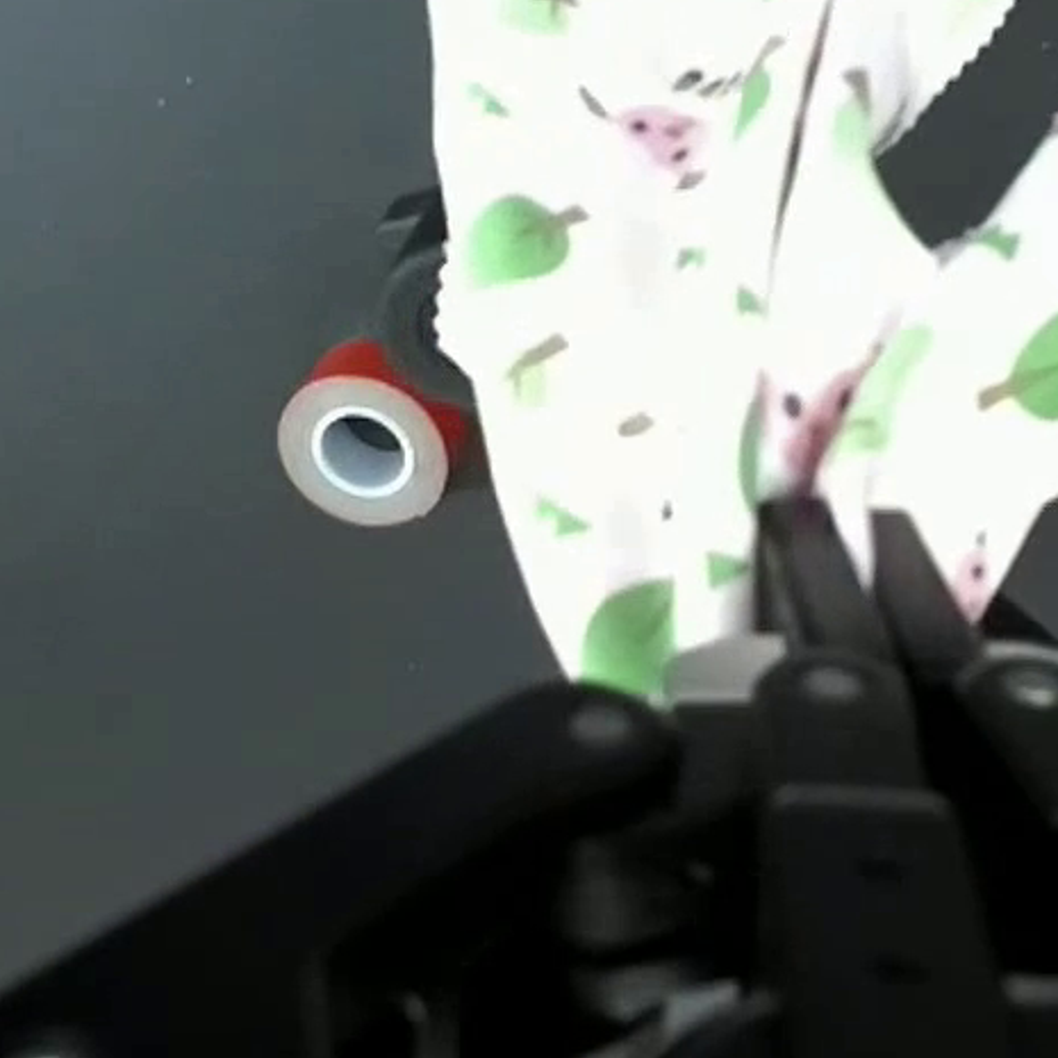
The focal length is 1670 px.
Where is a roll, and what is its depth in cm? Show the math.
Pixel: (376, 440)
Opposite edges: (299, 386), (438, 500)
Apparent size = √((438 - 299)² + (500 - 386)²) = 180 px
Physical size ≈ 5.3 cm
Distance from the camera = focal length × physical size / apparent size = 1670 × 5.3 / 180 = 49.2 cm
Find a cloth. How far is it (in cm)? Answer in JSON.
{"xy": [708, 406], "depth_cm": 17.4}
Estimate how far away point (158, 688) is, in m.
0.598
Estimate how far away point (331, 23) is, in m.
0.456
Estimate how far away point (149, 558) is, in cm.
56.7
